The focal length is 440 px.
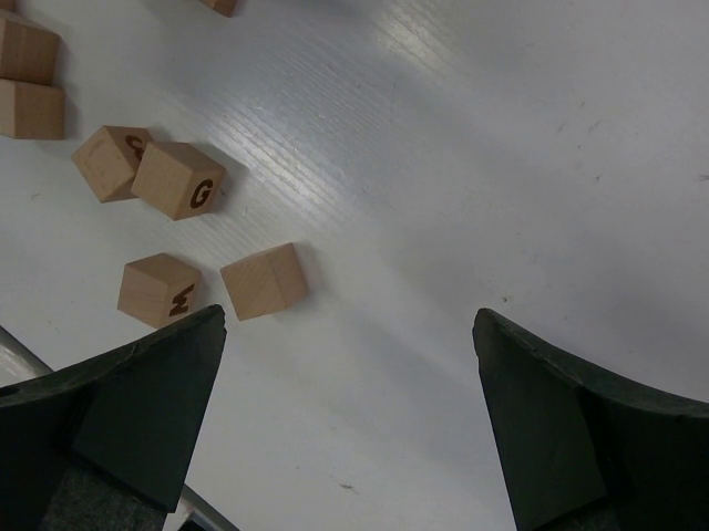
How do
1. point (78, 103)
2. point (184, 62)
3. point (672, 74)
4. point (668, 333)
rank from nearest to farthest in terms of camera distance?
point (672, 74), point (668, 333), point (184, 62), point (78, 103)

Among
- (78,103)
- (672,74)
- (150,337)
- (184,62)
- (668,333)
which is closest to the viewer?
(150,337)

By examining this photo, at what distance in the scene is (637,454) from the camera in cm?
5.9

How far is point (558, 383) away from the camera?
0.08 metres

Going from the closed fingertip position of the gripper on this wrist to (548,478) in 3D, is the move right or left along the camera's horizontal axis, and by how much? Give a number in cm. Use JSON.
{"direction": "right", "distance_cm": 4.3}

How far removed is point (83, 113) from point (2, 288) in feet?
0.49

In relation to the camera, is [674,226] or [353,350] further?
[353,350]

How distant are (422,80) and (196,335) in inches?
5.99

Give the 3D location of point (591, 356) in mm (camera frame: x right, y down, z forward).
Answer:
(112, 46, 214)

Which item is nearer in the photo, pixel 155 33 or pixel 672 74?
pixel 672 74

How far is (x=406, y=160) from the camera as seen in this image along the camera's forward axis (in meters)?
0.21

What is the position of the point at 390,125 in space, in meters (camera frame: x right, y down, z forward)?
(0.013, -0.067, 0.212)

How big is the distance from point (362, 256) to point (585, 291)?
111mm

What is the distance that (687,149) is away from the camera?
183mm

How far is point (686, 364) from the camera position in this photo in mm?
203

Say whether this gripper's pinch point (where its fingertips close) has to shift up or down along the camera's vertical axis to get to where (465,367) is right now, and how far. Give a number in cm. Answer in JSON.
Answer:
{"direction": "down", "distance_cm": 3.7}

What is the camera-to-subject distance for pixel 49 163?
0.27 metres

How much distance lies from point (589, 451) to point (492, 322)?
0.189 feet

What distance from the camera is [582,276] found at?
206mm

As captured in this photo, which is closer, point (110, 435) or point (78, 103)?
point (110, 435)

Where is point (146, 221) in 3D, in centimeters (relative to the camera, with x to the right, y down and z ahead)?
(-13.1, -2.5, 26.1)

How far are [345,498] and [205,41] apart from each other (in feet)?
0.91

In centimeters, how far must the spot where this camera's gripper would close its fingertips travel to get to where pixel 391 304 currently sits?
8.7

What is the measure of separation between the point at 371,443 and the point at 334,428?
0.02 meters

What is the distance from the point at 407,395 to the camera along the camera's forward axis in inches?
9.64

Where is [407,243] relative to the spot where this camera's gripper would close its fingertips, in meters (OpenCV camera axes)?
(0.028, -0.028, 0.075)

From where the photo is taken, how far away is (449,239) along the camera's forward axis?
218 mm
